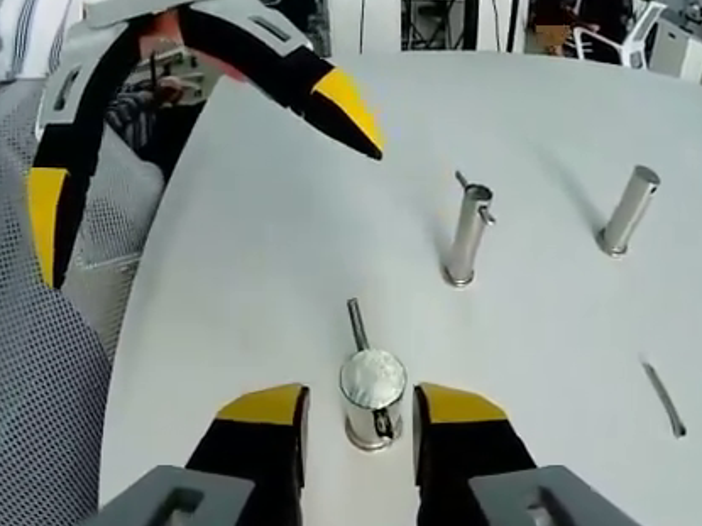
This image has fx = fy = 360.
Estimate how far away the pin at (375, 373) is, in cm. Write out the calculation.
Actual size: about 1.9 cm
Endpoints: (339, 378), (405, 369)
Apparent size = sqrt((405 - 339)^2 + (378 - 369)^2) = 67 px
Distance from the camera = focal length * actual size / apparent size = 360 * 1.9 / 67 = 10.2 cm
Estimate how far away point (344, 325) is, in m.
0.182
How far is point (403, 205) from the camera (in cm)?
24.5
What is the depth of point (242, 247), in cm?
22.8
